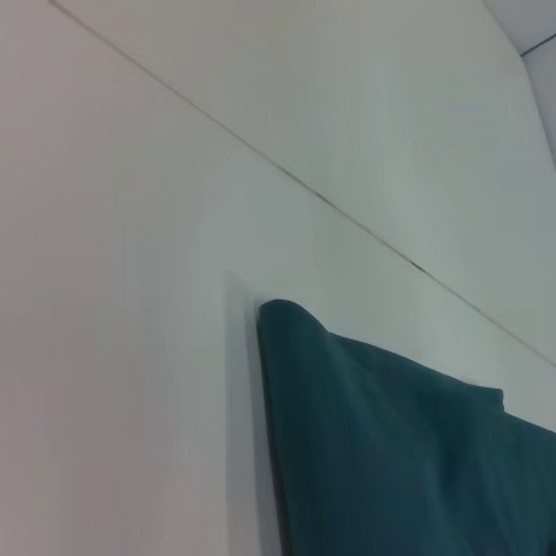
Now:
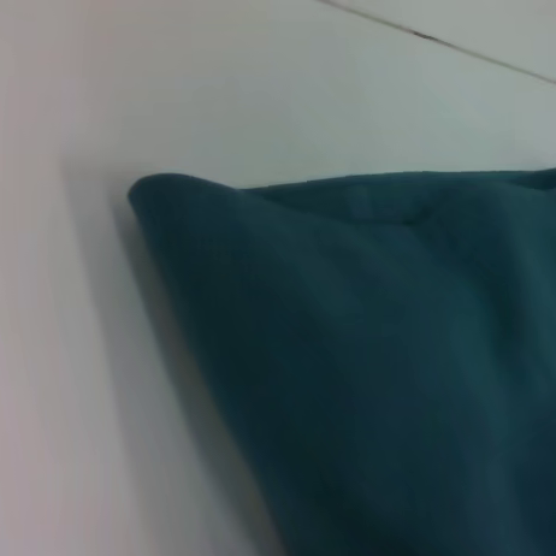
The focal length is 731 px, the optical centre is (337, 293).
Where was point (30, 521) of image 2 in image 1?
[212, 512]
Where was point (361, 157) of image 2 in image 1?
[380, 338]
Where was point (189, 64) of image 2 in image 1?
[301, 256]
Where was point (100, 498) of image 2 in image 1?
[243, 511]
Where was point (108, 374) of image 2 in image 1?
[251, 438]
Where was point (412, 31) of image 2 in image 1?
[412, 262]
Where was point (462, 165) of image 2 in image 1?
[432, 360]
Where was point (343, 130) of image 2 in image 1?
[372, 319]
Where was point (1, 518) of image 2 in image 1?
[201, 505]
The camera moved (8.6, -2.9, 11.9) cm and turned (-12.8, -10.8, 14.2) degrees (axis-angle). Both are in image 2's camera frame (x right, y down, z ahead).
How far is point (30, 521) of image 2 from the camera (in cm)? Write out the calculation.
In image 1: (212, 512)
Lens distortion: small
Without the rotation = (212, 512) rotated by (12.8, 10.8, -14.2) degrees = (387, 348)
Parallax in x = 387 − 30 = 357 px
Pixels from centre = 387 − 337 = 50 px
Depth = (focal length × move right − pixels from centre × move ahead) ÷ parallax = (731 × 8.6 − 50 × 11.9) ÷ 357 = (6286.6 − 595) ÷ 357 = 5691.6 ÷ 357 = 15.9 cm
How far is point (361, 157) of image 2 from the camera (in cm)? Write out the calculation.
In image 1: (380, 338)
Lens distortion: small
Without the rotation = (380, 338) rotated by (12.8, 10.8, -14.2) degrees = (512, 143)
Parallax in x = 512 − 361 = 151 px
Pixels from centre = 512 − 337 = 175 px
Depth = (focal length × move right − pixels from centre × move ahead) ÷ parallax = (731 × 8.6 − 175 × 11.9) ÷ 151 = (6286.6 − 2082.5) ÷ 151 = 4204.1 ÷ 151 = 27.8 cm
